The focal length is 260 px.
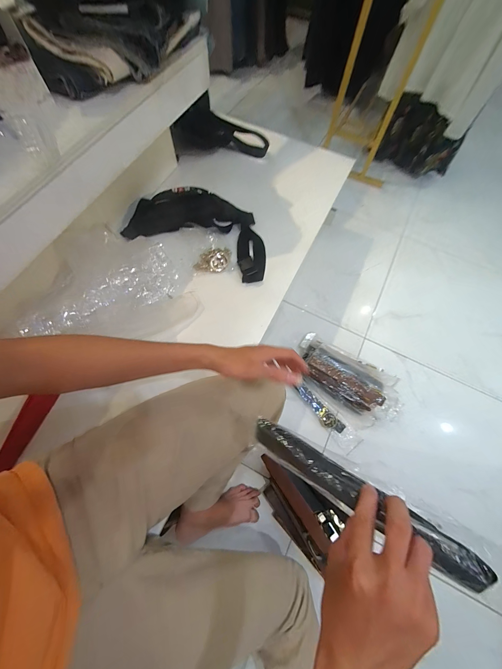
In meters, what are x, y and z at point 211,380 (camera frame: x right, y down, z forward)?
(-0.076, 0.088, 0.494)

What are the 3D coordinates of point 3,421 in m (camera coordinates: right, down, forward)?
(-0.533, 0.187, 0.551)

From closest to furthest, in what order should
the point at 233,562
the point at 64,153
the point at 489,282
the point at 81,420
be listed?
the point at 64,153
the point at 233,562
the point at 81,420
the point at 489,282

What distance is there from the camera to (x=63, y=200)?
468 mm

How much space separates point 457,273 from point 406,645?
133.0 cm

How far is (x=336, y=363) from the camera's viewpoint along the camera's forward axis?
2.771 ft

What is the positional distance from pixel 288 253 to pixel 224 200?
26.1 cm

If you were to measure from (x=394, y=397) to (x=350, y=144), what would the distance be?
1.368 metres

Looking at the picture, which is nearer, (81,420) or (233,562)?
(233,562)

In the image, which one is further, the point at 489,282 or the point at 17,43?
the point at 489,282

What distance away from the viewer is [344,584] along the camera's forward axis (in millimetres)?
226

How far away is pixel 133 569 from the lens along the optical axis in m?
0.362

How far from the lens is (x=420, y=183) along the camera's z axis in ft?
4.643

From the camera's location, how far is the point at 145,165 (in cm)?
76.7

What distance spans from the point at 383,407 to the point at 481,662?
0.649 meters

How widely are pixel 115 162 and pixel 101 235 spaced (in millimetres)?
185

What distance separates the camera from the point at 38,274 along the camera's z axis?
59.8cm

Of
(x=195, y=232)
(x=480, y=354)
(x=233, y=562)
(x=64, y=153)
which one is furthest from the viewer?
(x=480, y=354)

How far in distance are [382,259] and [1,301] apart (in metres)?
1.312

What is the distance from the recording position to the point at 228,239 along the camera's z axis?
29.57 inches

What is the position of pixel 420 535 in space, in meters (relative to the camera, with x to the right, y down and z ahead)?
(0.163, 0.195, 0.247)

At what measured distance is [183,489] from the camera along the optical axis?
0.436m
